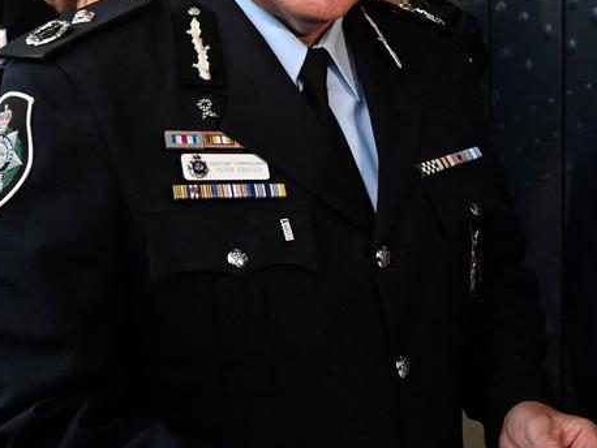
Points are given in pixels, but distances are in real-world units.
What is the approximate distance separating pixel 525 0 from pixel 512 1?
0.29 feet

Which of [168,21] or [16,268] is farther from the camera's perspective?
[168,21]

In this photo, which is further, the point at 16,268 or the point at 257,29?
the point at 257,29

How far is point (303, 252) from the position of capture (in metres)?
1.23

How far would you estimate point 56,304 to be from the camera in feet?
3.68

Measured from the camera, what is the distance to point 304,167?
4.14ft

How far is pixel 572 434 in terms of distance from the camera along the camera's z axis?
4.29 ft

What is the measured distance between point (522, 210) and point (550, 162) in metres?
0.31

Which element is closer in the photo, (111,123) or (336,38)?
(111,123)

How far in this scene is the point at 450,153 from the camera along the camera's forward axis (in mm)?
1452

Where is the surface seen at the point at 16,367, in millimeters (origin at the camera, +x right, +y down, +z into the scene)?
(-302, 153, 1126)

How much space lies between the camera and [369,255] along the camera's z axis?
4.20 ft

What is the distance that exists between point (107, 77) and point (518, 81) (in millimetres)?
2664

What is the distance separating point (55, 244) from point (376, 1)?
74 centimetres

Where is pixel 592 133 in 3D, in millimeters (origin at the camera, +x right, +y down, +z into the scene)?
(575, -176, 1865)

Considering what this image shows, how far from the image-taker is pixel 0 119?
122 cm

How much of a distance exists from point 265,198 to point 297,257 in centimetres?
9

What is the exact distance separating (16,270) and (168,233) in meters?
0.17

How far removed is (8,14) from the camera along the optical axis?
3.37 m

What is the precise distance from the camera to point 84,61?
1.21 m

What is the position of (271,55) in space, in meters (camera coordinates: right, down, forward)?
(-0.03, -0.22, 1.31)
